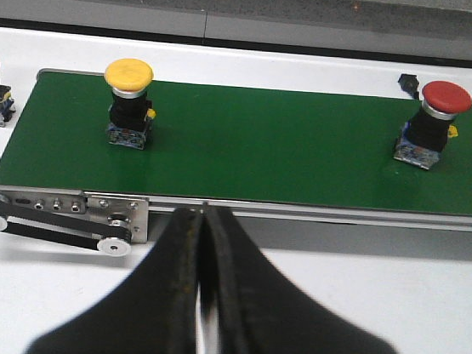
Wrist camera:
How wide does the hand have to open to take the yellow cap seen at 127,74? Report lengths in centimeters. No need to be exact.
The real width of the yellow cap seen at 127,74 is roughly 4cm.

